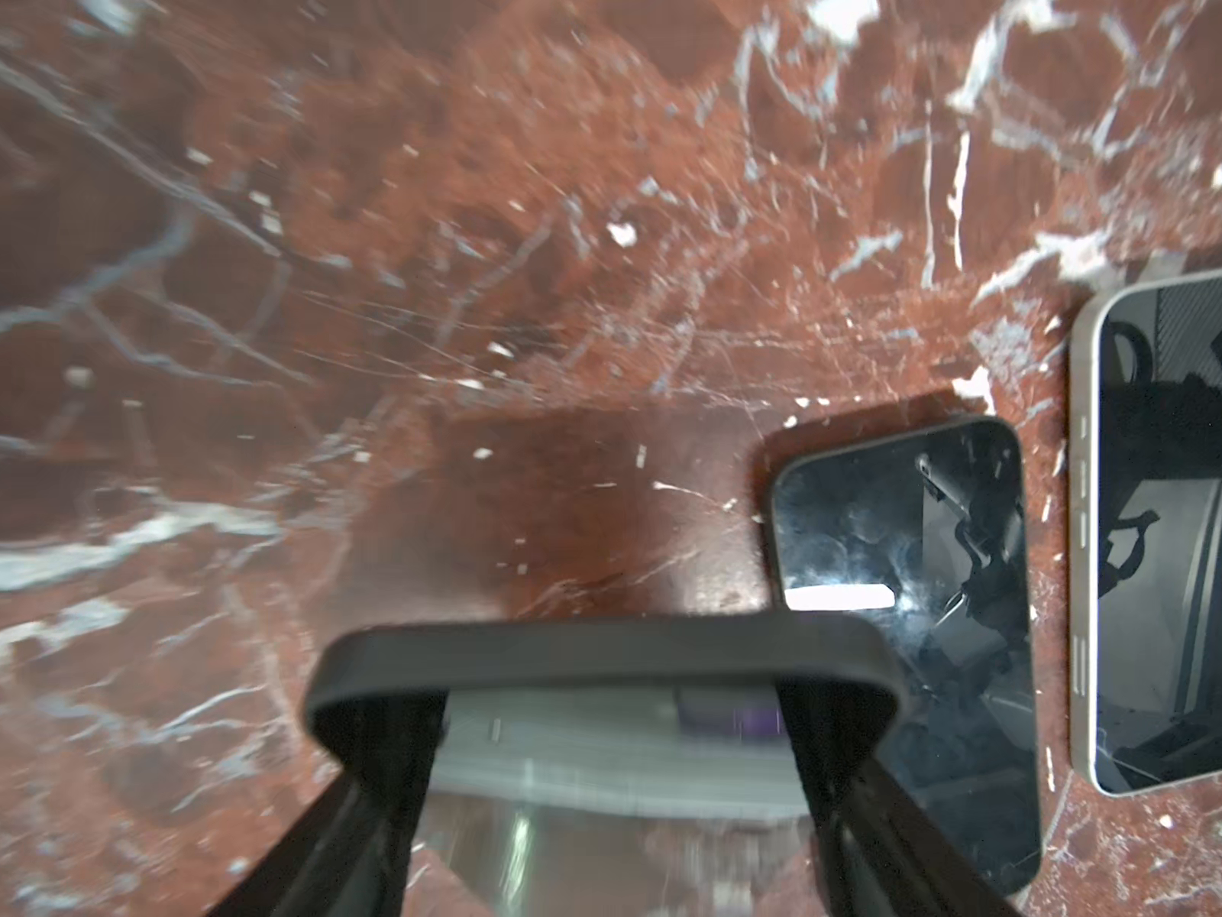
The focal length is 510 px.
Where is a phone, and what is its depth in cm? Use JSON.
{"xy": [1200, 358], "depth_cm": 14.2}
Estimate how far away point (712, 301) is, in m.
0.137
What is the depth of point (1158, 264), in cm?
14.7
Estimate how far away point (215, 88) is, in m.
0.120
